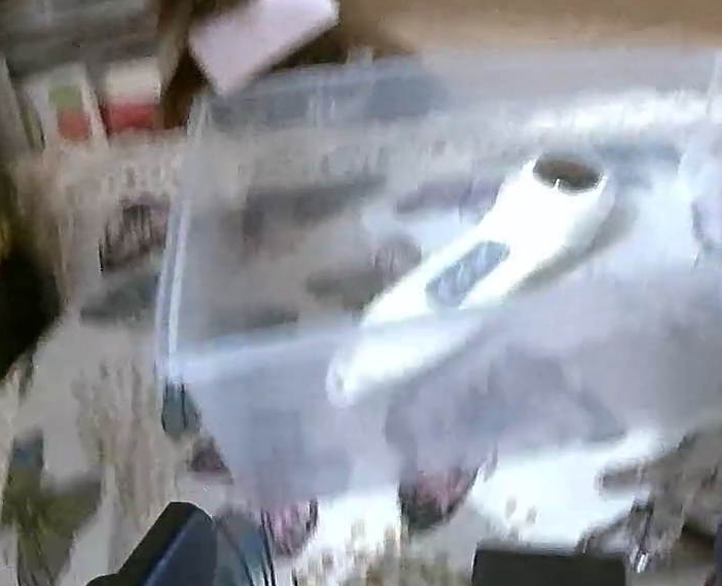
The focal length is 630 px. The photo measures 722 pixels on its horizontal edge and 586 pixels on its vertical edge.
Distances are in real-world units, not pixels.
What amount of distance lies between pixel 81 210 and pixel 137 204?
2.9cm

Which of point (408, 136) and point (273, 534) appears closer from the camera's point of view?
point (273, 534)

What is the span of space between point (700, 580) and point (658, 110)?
0.24 meters

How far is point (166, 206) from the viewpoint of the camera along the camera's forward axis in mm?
289

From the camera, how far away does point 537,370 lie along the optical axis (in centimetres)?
15.8

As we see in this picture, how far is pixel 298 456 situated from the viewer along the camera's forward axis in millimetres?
166

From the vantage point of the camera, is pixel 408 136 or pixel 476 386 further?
pixel 408 136

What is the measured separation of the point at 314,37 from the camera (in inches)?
12.25

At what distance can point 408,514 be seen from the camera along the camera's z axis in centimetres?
18.0

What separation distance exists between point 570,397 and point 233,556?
0.11 metres

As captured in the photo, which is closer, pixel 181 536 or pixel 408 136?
pixel 181 536

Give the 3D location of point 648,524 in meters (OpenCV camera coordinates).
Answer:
(0.085, 0.070, 0.167)

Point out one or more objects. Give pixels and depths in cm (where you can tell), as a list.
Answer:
- white thermometer (488, 264): 22.8 cm
- clear plastic box (283, 389)
- small black bar (548, 579): 15.8 cm

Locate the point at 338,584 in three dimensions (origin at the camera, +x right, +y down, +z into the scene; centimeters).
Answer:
(-0.8, 8.2, 16.6)

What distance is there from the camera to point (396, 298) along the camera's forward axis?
0.729ft

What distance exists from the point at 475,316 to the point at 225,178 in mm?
175

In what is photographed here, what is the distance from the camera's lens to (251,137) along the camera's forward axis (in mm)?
280

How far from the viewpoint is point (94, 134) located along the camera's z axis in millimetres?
267
